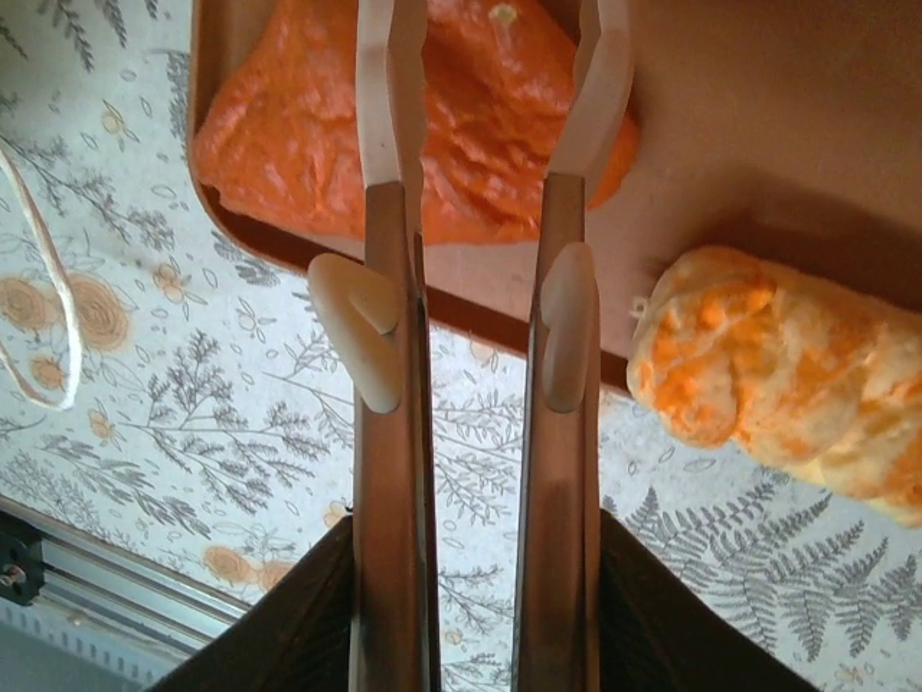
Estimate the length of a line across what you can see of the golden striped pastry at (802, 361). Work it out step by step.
True span ≈ 5.7 cm
Endpoints: (764, 464), (832, 284)
Span in pixels = √((832 - 764)² + (464 - 284)²) = 192 px
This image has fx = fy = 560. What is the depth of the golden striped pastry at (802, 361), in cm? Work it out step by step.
Depth = focal length × true span / span in pixels = 560 × 5.7 / 192 = 16.6 cm
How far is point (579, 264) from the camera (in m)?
0.08
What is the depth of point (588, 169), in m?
0.09
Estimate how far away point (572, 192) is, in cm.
9.0
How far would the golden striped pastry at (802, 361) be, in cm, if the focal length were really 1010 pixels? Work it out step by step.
Depth = focal length × true span / span in pixels = 1010 × 5.7 / 192 = 30.0 cm
